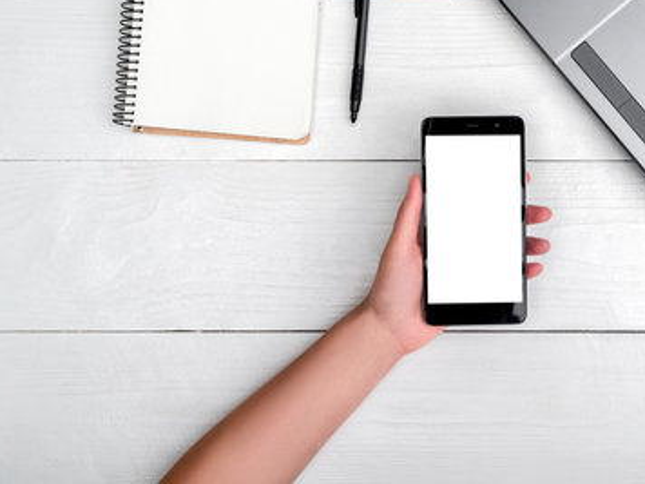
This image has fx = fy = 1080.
- camera depth of the spiral notebook (centimeters): 82
- the black pen observed depth (centimeters): 82
- length estimate for the smartphone (centimeters): 15
- range the notebook spiral binding seen at (133, 4) to the smartphone seen at (473, 220) (centimeters): 31
- width (the smartphone) (centimeters): 7
- measured depth of the notebook spiral binding (centimeters): 83
